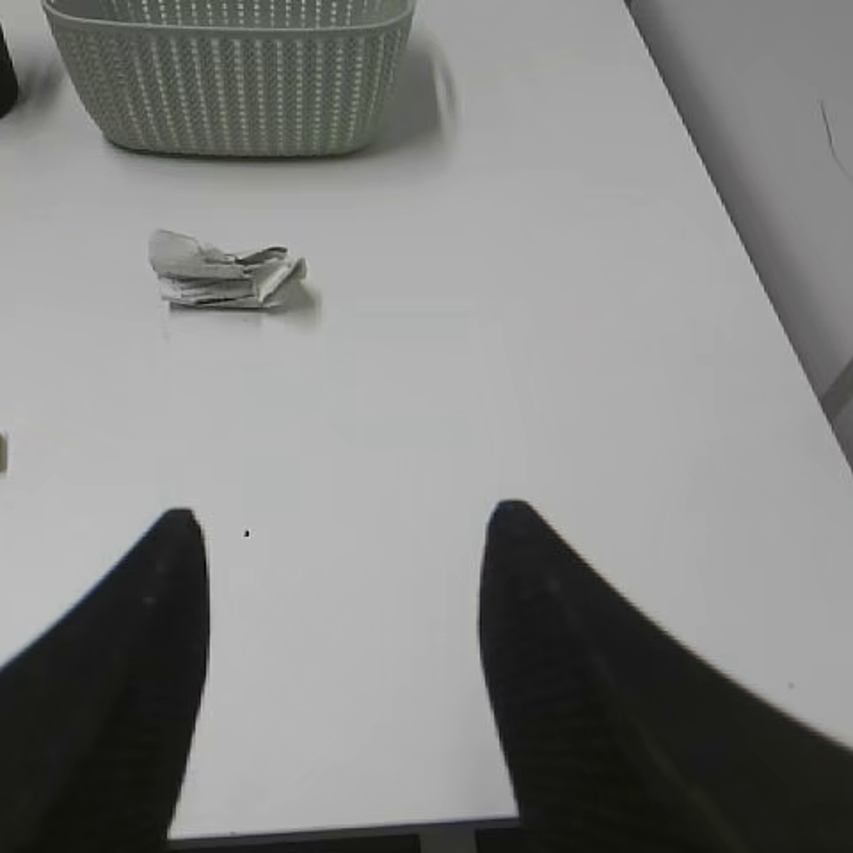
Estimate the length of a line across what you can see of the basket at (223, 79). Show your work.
Real span ≈ 17.6 cm
Opposite edges: (71, 78), (395, 78)
Span in the image = 395 − 71 = 324 px
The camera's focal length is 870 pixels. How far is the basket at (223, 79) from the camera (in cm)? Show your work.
Distance = focal length × real span ÷ span in the image = 870 × 17.6 ÷ 324 = 47.3 cm
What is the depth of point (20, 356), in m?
0.421
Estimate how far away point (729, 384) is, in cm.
42.1
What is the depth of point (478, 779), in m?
0.310
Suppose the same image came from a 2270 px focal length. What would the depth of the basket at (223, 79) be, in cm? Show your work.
Distance = focal length × real span ÷ span in the image = 2270 × 17.6 ÷ 324 = 123.3 cm
